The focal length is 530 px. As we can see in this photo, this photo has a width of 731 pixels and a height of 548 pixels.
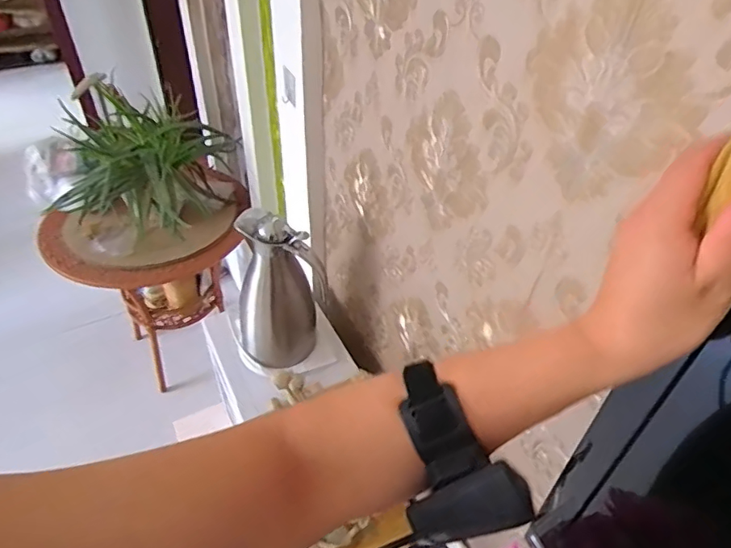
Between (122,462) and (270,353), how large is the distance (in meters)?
0.716

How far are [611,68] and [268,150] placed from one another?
0.923 meters

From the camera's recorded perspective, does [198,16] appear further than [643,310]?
Yes

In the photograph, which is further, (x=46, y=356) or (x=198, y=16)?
(x=46, y=356)

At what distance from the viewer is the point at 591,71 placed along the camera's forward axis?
0.411 m

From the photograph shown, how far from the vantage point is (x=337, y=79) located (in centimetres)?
80.8

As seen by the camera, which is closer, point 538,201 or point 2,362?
point 538,201

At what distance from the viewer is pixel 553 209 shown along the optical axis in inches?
19.48

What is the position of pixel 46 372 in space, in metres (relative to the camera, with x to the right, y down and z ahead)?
(-1.059, 0.328, 1.755)

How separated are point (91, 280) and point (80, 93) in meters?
0.474

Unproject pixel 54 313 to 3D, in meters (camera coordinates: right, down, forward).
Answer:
(-1.027, 0.132, 1.746)

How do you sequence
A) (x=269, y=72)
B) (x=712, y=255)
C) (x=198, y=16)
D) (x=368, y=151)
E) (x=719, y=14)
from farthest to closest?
1. (x=198, y=16)
2. (x=269, y=72)
3. (x=368, y=151)
4. (x=719, y=14)
5. (x=712, y=255)

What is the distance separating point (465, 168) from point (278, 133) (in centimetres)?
62.3

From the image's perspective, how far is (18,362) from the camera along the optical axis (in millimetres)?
1726

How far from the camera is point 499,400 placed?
0.314 metres

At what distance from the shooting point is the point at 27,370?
173.2 centimetres

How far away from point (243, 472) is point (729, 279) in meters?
0.284

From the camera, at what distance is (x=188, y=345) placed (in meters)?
1.835

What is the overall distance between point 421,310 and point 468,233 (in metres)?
0.215

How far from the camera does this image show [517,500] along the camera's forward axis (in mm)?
298

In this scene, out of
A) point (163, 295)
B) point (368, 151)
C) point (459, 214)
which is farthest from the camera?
point (163, 295)

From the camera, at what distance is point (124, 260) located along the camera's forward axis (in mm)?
1288

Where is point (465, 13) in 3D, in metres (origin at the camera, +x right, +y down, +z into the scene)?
(0.098, -0.256, 0.518)
